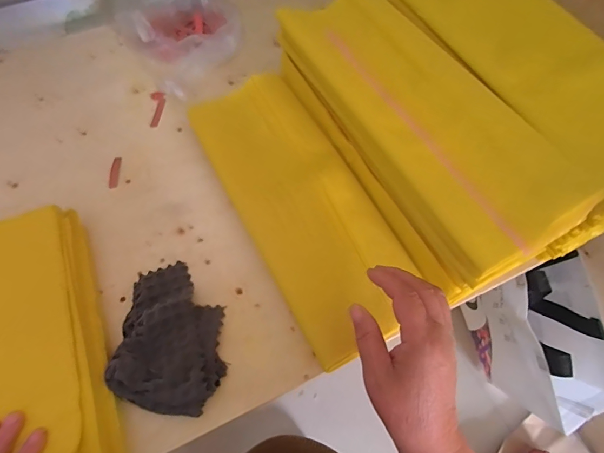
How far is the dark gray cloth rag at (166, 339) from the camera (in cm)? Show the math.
Opposite edges: (177, 261), (177, 416)
Physical size: about 15.7 cm
Size in the image = 416 - 261 = 155 px
Focal length: about 380 px
Distance from the camera = focal length * physical size / size in the image = 380 * 15.7 / 155 = 38.5 cm
